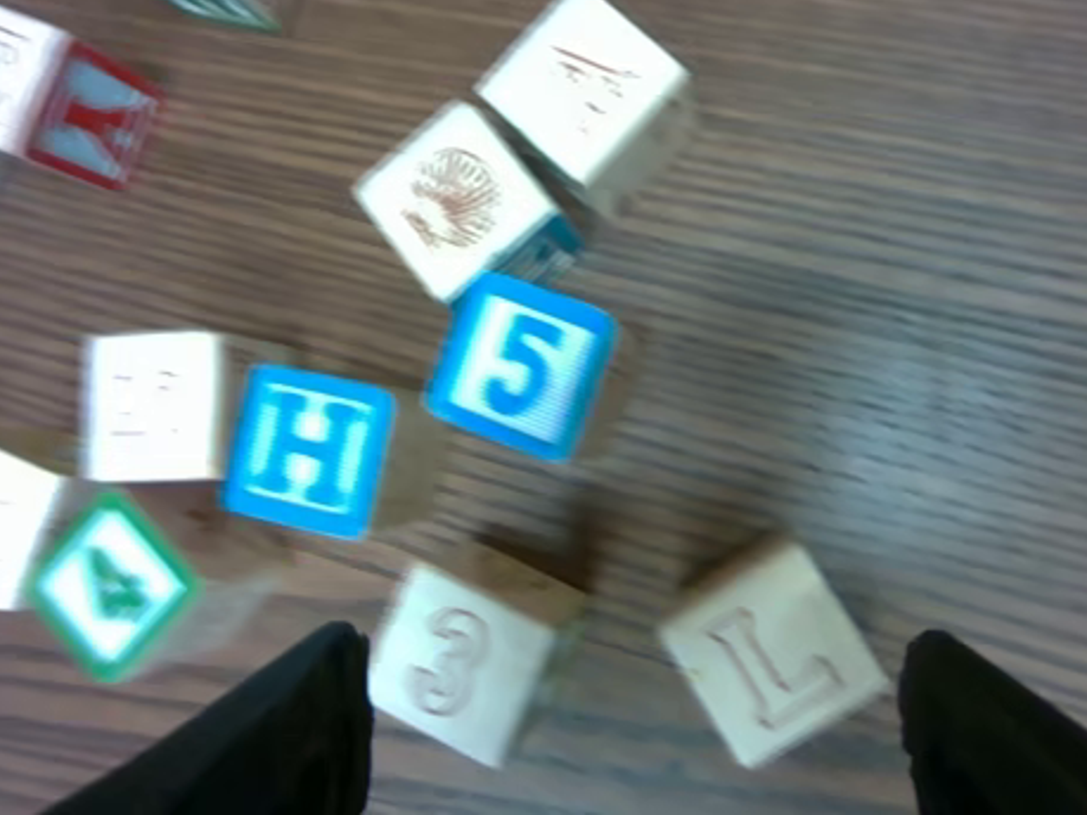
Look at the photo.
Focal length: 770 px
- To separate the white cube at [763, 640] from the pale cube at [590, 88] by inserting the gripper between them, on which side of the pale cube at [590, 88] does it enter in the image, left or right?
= right
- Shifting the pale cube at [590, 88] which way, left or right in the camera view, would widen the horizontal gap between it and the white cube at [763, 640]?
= left
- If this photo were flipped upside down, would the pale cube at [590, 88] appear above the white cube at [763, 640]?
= no
